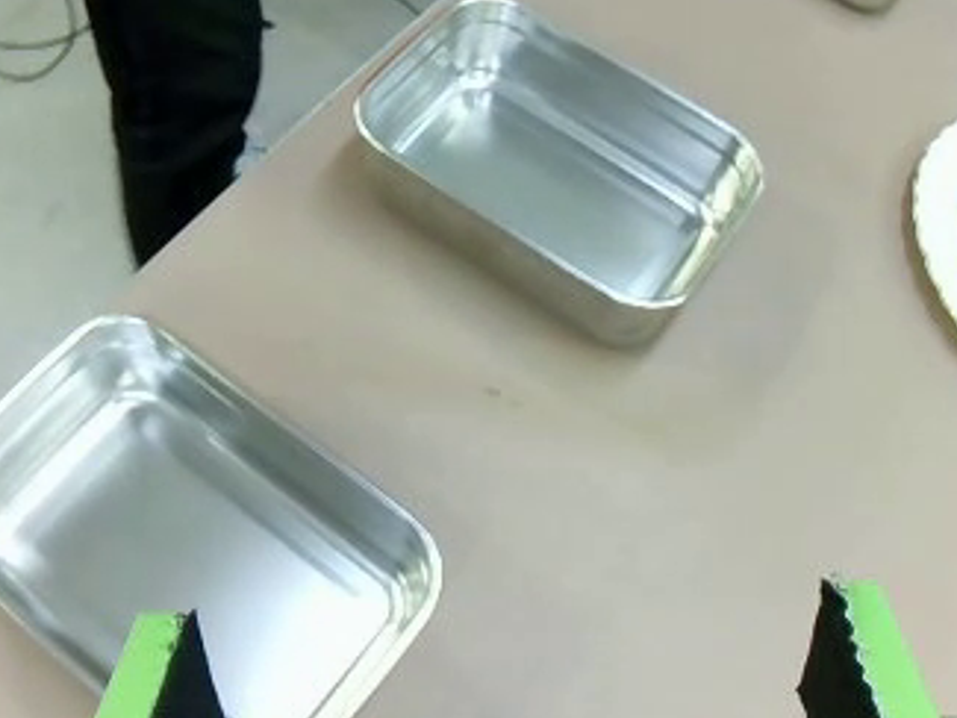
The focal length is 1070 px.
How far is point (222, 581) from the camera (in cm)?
43.7
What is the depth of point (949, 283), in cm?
54.2
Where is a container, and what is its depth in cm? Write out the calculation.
Location: (125, 487)
Edges: (77, 673), (284, 428)
Size in the image = sqrt((284 - 77)**2 + (673 - 428)**2) = 321 px
Real size ~ 13.0 cm
Depth = focal length * real size / size in the image = 1070 * 13.0 / 321 = 43.3 cm
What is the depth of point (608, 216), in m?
0.550
